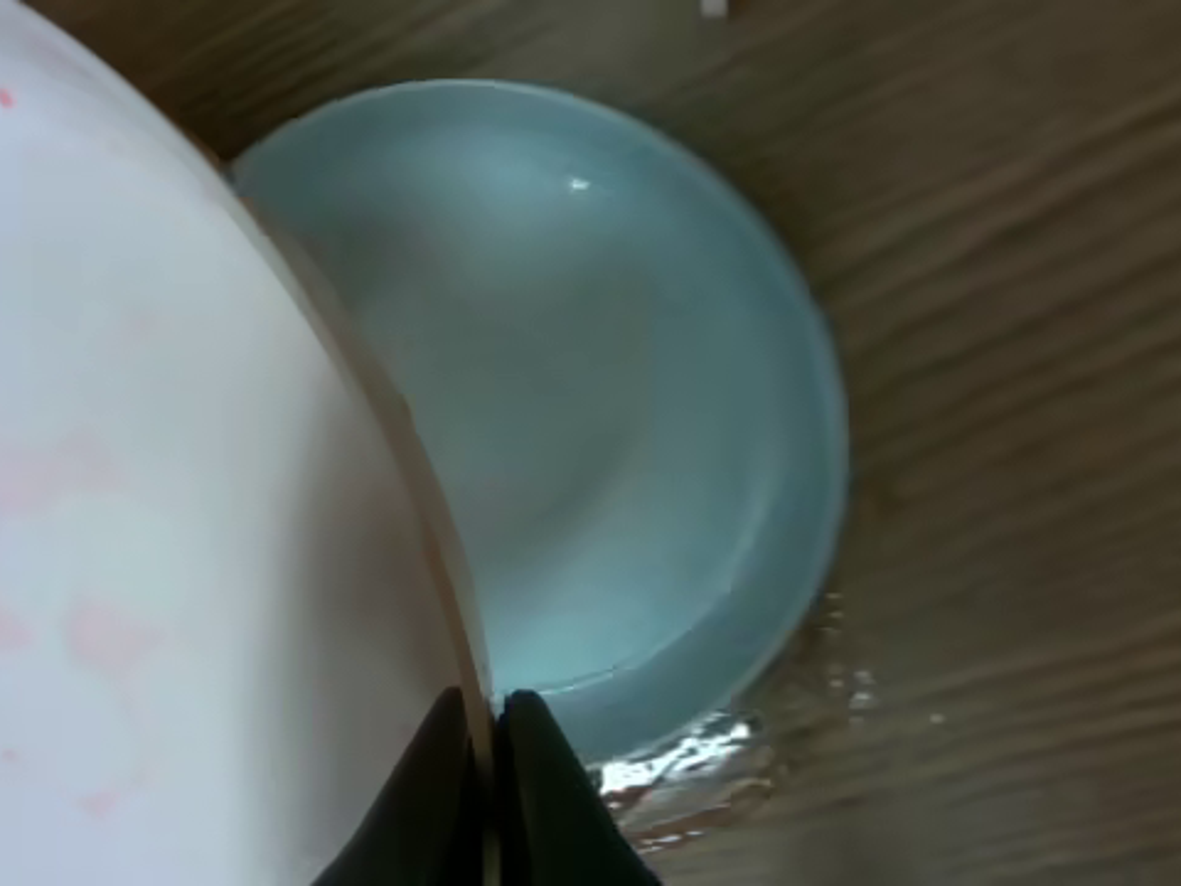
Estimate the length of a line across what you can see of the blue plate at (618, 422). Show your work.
Real size ≈ 17.6 cm
Edges: (443, 81), (749, 682)
Size in pixels = √((749 − 443)² + (682 − 81)²) = 674 px
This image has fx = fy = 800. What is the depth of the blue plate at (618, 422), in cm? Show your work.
Distance = focal length × real size / size in pixels = 800 × 17.6 / 674 = 20.9 cm
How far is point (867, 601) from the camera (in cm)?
21.8
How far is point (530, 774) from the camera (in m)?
0.070
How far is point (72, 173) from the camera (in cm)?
9.6
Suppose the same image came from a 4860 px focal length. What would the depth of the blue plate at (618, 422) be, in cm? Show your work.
Distance = focal length × real size / size in pixels = 4860 × 17.6 / 674 = 126.9 cm
